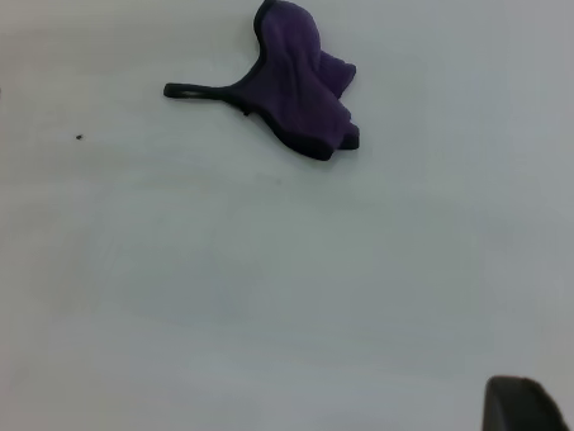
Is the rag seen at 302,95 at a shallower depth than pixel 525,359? no
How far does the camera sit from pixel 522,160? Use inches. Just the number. 23.0
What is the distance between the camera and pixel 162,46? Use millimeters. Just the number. 625
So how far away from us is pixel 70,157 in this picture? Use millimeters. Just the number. 565
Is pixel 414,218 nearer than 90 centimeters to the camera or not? yes
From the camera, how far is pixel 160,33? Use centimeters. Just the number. 63.3
